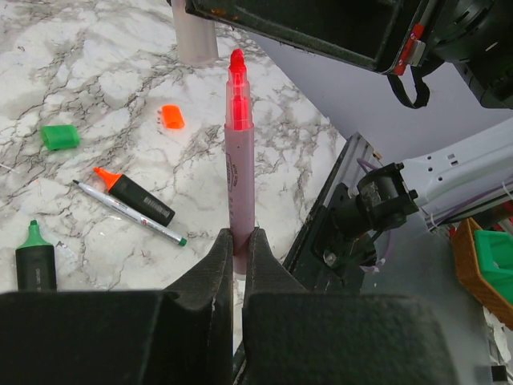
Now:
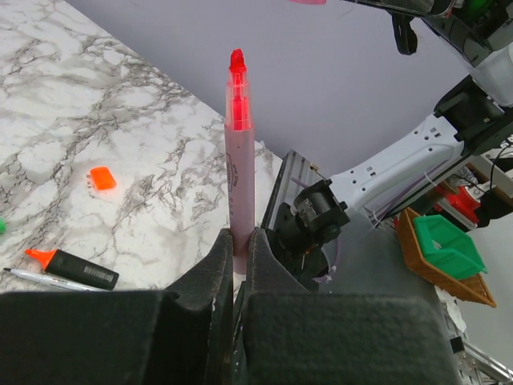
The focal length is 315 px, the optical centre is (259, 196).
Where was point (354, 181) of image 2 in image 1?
[430, 169]
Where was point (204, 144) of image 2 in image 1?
[272, 107]
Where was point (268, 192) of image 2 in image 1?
[328, 170]
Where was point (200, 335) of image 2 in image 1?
on the gripper
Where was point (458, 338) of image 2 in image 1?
[501, 367]
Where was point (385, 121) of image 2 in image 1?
[470, 118]
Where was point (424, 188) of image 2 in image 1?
[496, 199]
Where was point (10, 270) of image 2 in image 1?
[78, 183]
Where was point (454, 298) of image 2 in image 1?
[502, 325]
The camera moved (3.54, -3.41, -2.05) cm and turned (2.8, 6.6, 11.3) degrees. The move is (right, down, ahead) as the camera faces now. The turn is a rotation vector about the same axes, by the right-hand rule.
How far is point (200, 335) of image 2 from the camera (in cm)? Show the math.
Same point in image 1: it moves with the camera, so can't triangulate
Depth ≈ 5.1 cm
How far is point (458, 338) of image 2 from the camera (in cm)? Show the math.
Same point in image 1: (501, 367)
Lens distortion: small
With the camera's turn undone = (501, 367) rotated by (-2.8, -6.6, -11.3) degrees = (480, 327)
Parallax in x = 480 − 458 = 22 px
Pixels from centre = 480 − 259 = 221 px
Depth = (focal length × move right − pixels from centre × move ahead) / parallax = (315 × 3.54 − 221 × (-2.05)) / 22 = (1115.1 − (-453.05)) / 22 = 1568.15 / 22 = 71.3 cm
